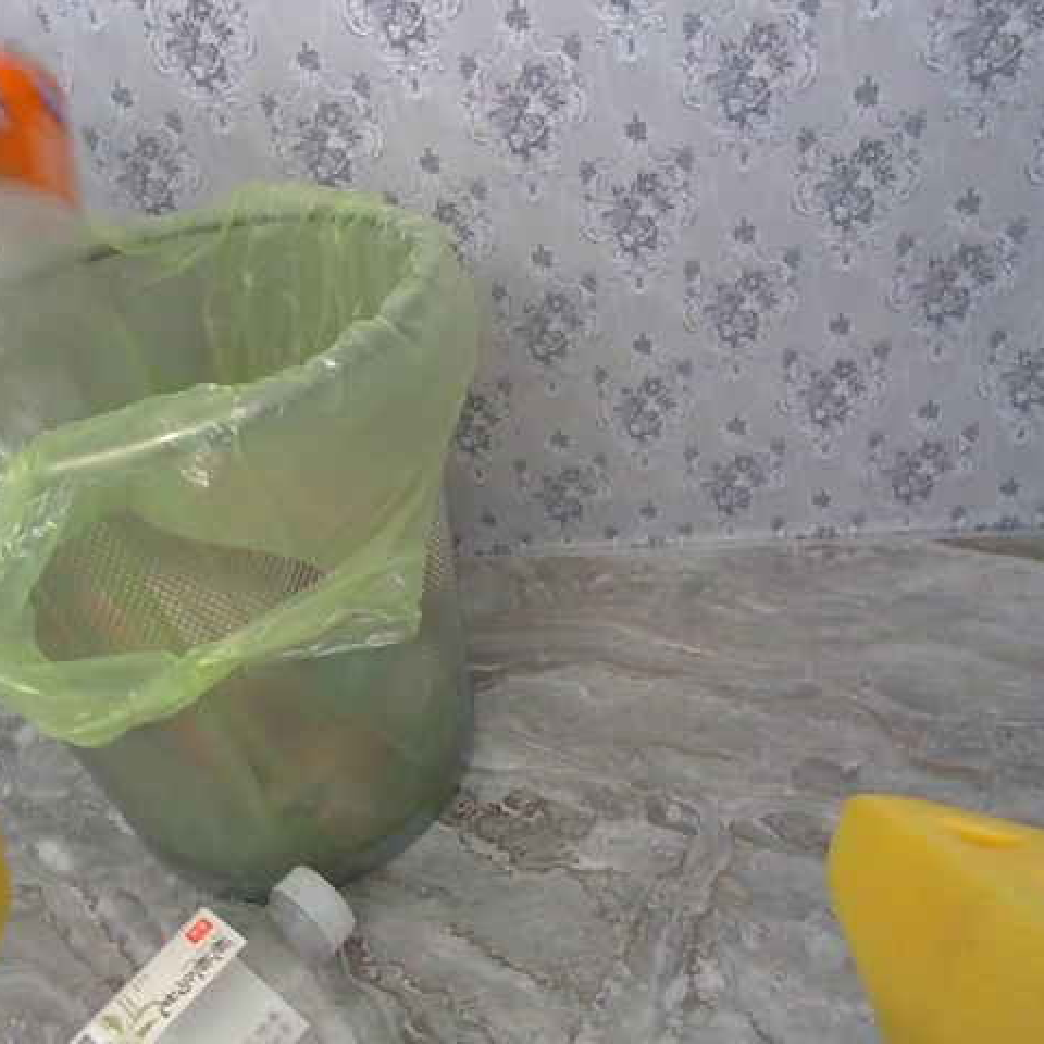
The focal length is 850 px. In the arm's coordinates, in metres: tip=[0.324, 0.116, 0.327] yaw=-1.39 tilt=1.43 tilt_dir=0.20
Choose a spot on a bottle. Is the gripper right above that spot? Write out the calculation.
Bottle: pixel (238, 990)
Spot straight below the gripper: below the image
Error right in the image ≈ -0.145 m
Error up in the image ≈ 0.154 m
Image right, in the arm's axes = (cos(yaw), sin(yaw)) = (cos(-1.39), sin(-1.39)) = (0.180, -0.984)
Image up, in the arm's axes = (-sin(yaw), cos(yaw)) = (0.984, 0.180)
Move = error right × image right + error up × image up = -0.145 × (0.180, -0.984) + 0.154 × (0.984, 0.180) = (0.125, 0.170) m
New position = tip + move = (0.324, 0.116) + (0.125, 0.170) = (0.449, 0.286) m
Length of the move = √(0.125² + 0.170²) = 0.211 m
Lined up (within 0.02 m)? 0.211 ≥ 0.02, so no
